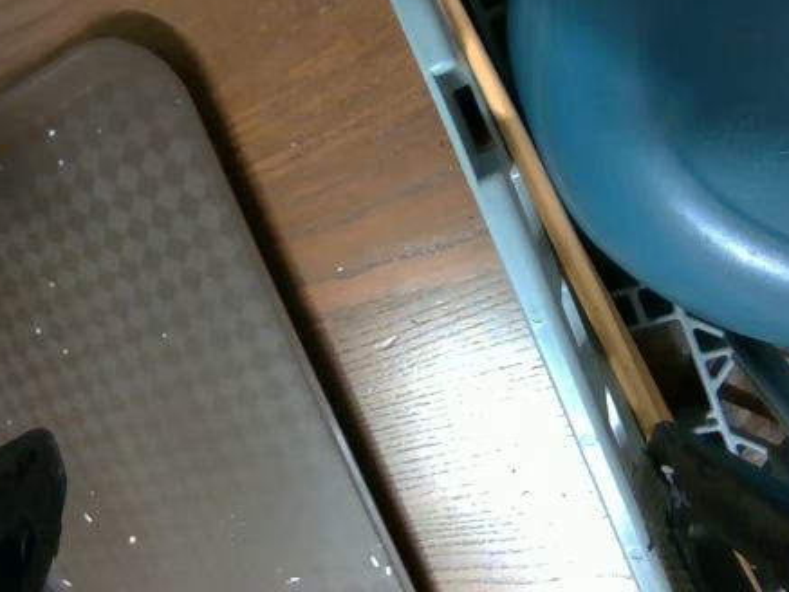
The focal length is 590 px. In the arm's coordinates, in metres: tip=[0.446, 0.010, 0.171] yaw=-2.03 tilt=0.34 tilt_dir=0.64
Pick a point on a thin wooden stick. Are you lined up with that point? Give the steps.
Thin wooden stick: pixel (625, 358)
Where the gripper would land: (466, 237)
Error right in the picture ≈ 0.060 m
Error up in the picture ≈ -0.023 m
Picture right, in the arm's axes = (cos(yaw), sin(yaw)) = (cos(-2.03), sin(-2.03)) = (-0.443, -0.896)
Picture up, in the arm's axes = (-sin(yaw), cos(yaw)) = (0.896, -0.443)
Move = error right · picture right + error up · picture up = 0.060 · (-0.443, -0.896) + (-0.023) · (0.896, -0.443) = (-0.047, -0.044) m
New position = tip + move = (0.446, 0.010) + (-0.047, -0.044) = (0.399, -0.034) m
Distance to move = √((-0.047)² + (-0.044)²) = 0.064 m
Lined up (within 0.02 m)? 0.064 ≥ 0.02, so no
